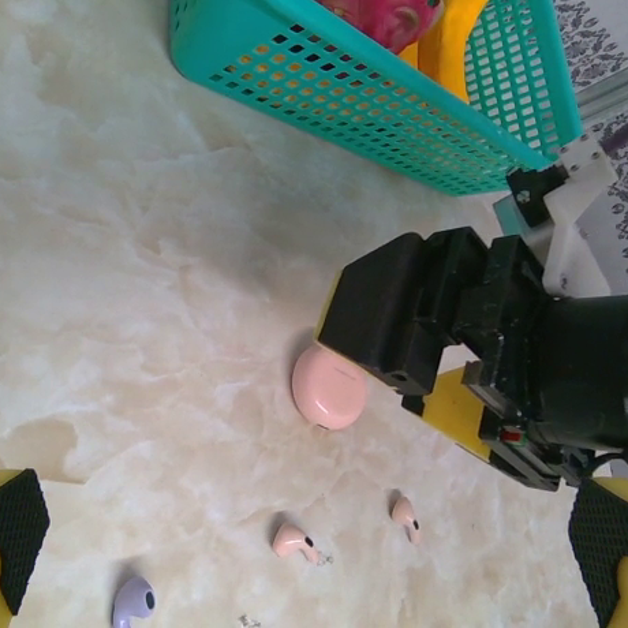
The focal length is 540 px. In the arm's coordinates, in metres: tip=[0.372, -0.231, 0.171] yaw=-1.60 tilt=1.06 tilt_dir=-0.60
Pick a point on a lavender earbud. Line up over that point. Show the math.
Lavender earbud: pixel (133, 601)
Going straight down, the gripper lands at: (18, 503)
Offset right in the picture ≈ 0.045 m
Offset up in the picture ≈ -0.035 m
Picture right, in the arm's axes = (cos(yaw), sin(yaw)) = (cos(-1.60), sin(-1.60)) = (-0.029, -1.000)
Picture up, in the arm's axes = (-sin(yaw), cos(yaw)) = (1.000, -0.029)
Move = offset right * picture right + offset up * picture up = 0.045 * (-0.029, -1.000) + (-0.035) * (1.000, -0.029) = (-0.036, -0.044) m
Goal = tip + move = (0.372, -0.231) + (-0.036, -0.044) = (0.336, -0.275) m
Distance to move = sqrt((-0.036)^2 + (-0.044)^2) = 0.057 m
Lined up before the move (within 0.02 m)? 0.057 >= 0.02, so no
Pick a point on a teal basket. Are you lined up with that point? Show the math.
Teal basket: pixel (326, 82)
Going straight down, the gripper lands at: (18, 503)
Offset right in the picture ≈ 0.095 m
Offset up in the picture ≈ 0.214 m
Picture right, in the arm's axes = (cos(yaw), sin(yaw)) = (cos(-1.60), sin(-1.60)) = (-0.029, -1.000)
Picture up, in the arm's axes = (-sin(yaw), cos(yaw)) = (1.000, -0.029)
Move = offset right * picture right + offset up * picture up = 0.095 * (-0.029, -1.000) + 0.214 * (1.000, -0.029) = (0.211, -0.101) m
Goal = tip + move = (0.372, -0.231) + (0.211, -0.101) = (0.583, -0.332) m
Distance to move = sqrt(0.211^2 + (-0.101)^2) = 0.234 m
Lined up (within 0.02 m)? 0.234 >= 0.02, so no
